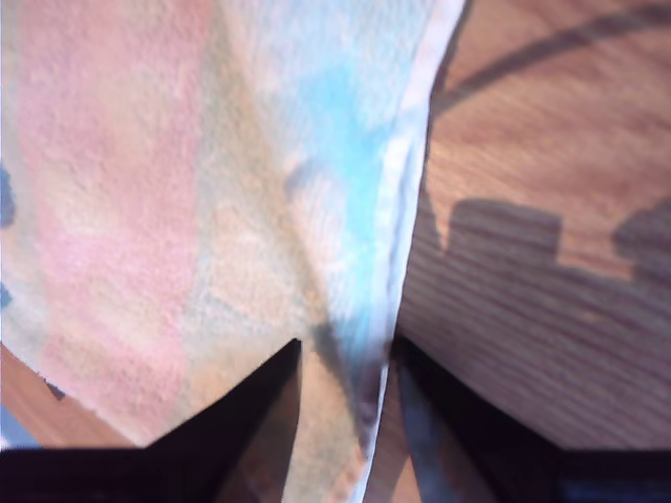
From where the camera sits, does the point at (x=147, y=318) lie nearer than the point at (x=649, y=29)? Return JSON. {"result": false}
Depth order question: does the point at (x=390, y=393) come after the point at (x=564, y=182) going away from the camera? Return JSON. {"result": true}
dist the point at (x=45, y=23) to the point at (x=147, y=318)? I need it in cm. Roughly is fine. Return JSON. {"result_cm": 11}
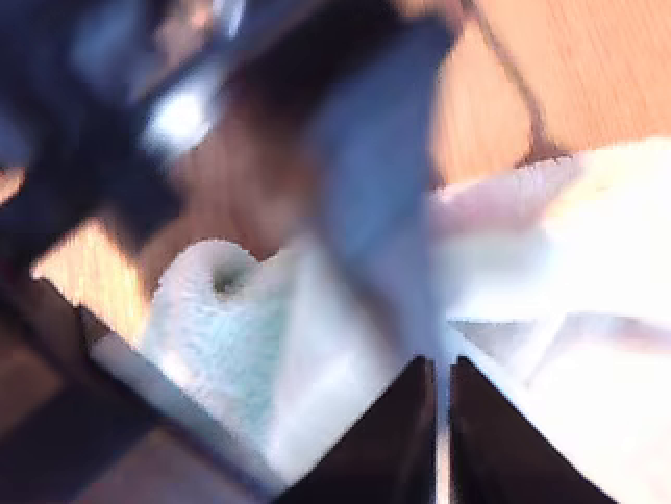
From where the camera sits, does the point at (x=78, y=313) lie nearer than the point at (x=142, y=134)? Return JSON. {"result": false}
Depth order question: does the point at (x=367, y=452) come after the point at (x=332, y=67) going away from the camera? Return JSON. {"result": false}
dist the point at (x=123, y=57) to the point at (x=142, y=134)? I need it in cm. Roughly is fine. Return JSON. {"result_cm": 1}
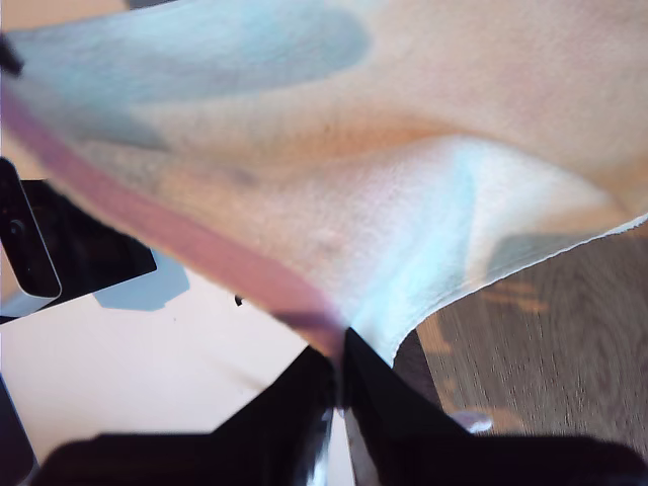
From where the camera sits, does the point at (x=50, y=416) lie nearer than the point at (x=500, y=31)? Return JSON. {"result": false}
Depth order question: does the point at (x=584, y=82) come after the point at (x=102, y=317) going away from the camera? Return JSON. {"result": false}
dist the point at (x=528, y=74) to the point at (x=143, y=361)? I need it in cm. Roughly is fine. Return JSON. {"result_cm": 32}
